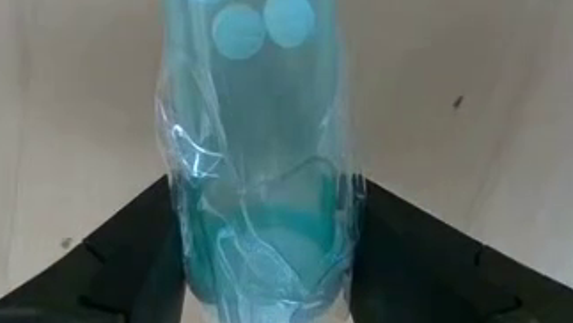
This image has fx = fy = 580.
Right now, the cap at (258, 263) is 23 millimetres from the gripper tips.
